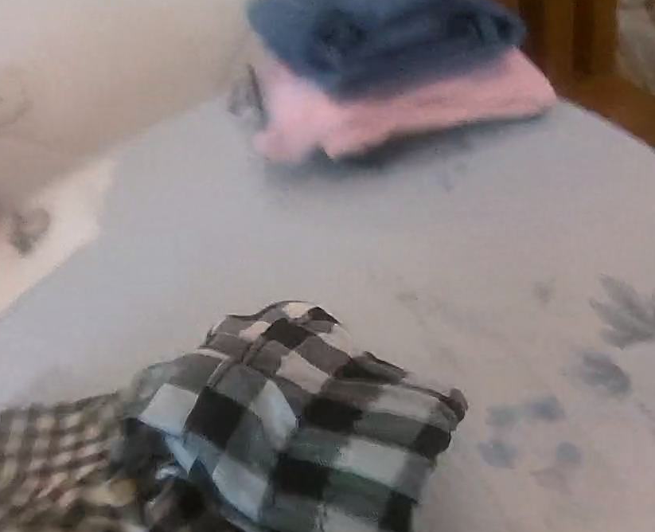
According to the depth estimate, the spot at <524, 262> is 32.4 centimetres from the camera.
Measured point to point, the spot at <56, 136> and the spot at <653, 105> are 115.7 centimetres apart.
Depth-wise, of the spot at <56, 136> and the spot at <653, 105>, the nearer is the spot at <56, 136>.
